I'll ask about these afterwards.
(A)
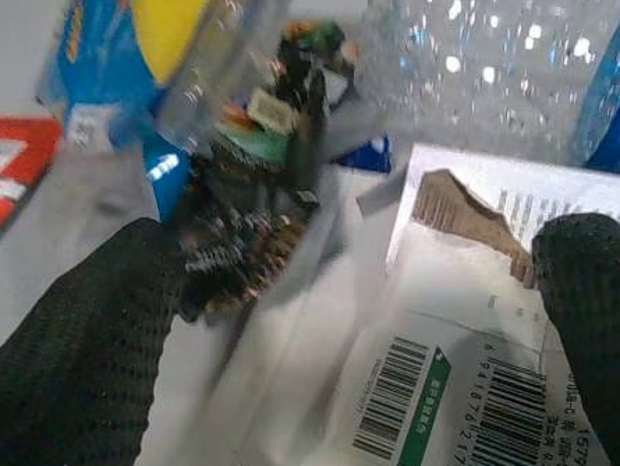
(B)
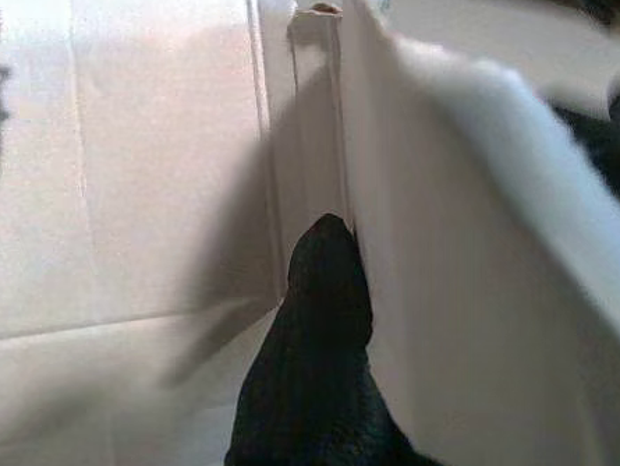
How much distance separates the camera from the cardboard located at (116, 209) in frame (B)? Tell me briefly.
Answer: Approximately 4.2 inches.
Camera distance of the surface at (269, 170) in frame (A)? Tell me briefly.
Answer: That's 5.5 inches.
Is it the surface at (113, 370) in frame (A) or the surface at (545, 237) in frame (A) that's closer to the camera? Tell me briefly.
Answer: The surface at (113, 370) in frame (A) is nearer.
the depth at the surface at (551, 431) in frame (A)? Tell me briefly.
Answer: Somewhere near 4.2 inches.
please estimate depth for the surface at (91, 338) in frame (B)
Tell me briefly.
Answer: Close to 4.1 inches.
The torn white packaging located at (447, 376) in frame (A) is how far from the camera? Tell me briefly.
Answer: Depth: 4.7 inches.
